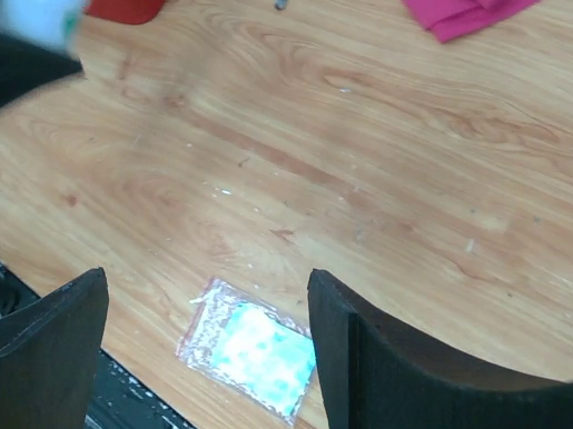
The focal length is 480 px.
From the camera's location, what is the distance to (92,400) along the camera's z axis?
484 millimetres

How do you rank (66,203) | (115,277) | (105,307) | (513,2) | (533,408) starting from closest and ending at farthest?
(533,408) → (105,307) → (513,2) → (115,277) → (66,203)

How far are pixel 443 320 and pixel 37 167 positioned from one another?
48.4cm

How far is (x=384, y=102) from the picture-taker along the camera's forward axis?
0.454 meters

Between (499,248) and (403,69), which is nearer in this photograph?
(499,248)

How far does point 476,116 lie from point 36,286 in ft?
1.621

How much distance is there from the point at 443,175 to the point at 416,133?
0.144 ft

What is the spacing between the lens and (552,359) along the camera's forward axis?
384 mm

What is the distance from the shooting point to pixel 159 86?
0.528 metres

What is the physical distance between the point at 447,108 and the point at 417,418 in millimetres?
407

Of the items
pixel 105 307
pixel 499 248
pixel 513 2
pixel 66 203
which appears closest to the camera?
pixel 105 307

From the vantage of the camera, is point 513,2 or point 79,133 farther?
point 79,133

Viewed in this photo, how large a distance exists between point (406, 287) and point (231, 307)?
0.526ft

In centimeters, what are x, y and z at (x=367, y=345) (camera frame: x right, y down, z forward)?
(1.5, 2.4, 9.1)

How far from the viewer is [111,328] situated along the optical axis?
49.1cm

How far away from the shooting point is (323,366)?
12.7 centimetres

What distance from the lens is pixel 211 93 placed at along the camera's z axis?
1.666ft

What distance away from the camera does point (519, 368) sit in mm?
388

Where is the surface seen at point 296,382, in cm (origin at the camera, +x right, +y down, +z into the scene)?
(0.8, 14.9, 42.5)

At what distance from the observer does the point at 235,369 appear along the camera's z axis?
17.41 inches

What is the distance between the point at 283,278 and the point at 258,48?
24.0cm

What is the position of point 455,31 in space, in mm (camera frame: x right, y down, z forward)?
(145, -159, 436)

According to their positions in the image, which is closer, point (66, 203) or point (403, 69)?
point (403, 69)
